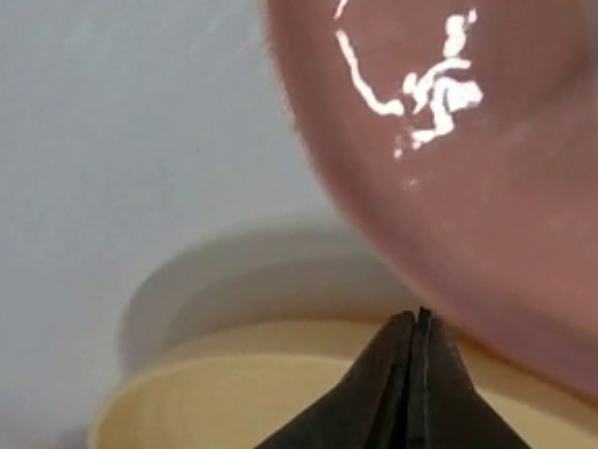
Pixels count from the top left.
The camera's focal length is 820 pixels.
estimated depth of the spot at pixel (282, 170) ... 194mm
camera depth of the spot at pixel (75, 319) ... 269mm
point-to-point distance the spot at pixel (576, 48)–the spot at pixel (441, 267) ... 67mm
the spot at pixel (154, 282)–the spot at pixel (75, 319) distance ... 41mm
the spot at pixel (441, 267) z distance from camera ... 191mm
